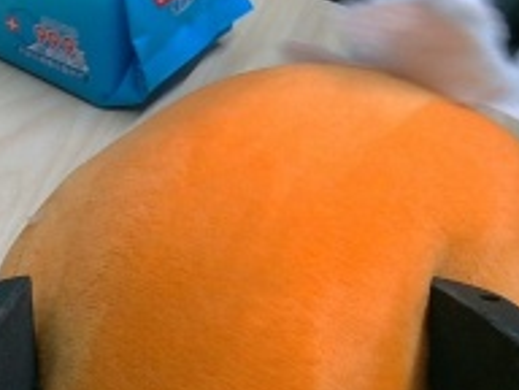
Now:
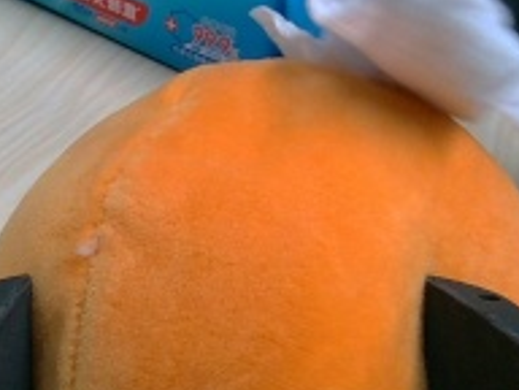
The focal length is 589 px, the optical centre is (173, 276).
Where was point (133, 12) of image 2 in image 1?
out of view
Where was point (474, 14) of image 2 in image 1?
moved
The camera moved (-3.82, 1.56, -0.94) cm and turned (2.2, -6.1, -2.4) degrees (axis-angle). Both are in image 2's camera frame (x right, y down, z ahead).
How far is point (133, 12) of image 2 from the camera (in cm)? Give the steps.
Same point in image 1: out of view, so can't triangulate
Estimated depth ≈ 29.0 cm
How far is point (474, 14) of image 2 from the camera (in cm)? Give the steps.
Same point in image 1: it moved, so can't triangulate
Estimated depth ≈ 12.3 cm
